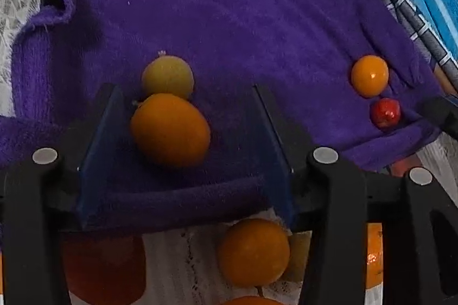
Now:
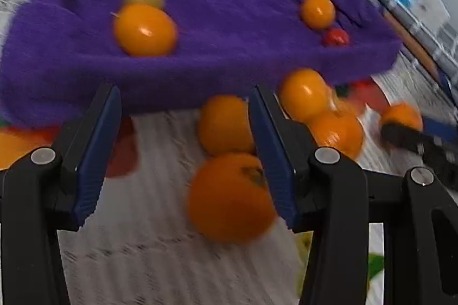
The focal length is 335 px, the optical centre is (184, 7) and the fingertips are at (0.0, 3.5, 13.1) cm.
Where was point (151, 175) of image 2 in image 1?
out of view
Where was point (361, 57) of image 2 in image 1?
[412, 140]
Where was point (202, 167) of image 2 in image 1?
[219, 302]
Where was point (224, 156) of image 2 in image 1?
[246, 295]
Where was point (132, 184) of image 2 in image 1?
out of view
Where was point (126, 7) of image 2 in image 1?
[144, 97]
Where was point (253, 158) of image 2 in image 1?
out of view
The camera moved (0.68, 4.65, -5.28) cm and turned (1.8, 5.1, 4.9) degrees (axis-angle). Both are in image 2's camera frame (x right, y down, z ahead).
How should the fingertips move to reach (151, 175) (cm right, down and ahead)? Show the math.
Same point in image 1: out of view, so can't triangulate
Estimated depth ≈ 14.5 cm
Right of the camera ≈ -1.6 cm
Down from the camera ≈ 8.1 cm
From the fingertips = (right, down, depth) - fingertips = (-1.6, 8.1, 14.5) - (0.0, 3.5, 13.1) = (-1.6, 4.6, 1.4) cm
Between the fingers? no
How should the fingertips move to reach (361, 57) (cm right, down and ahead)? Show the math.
Same point in image 1: (412, 140)
Lens distortion: too large to triangulate
Estimated depth ≈ 25.0 cm
Right of the camera ≈ 14.9 cm
Down from the camera ≈ 4.2 cm
From the fingertips = (right, down, depth) - fingertips = (14.9, 4.2, 25.0) - (0.0, 3.5, 13.1) = (14.9, 0.7, 11.9) cm
Between the fingers? no
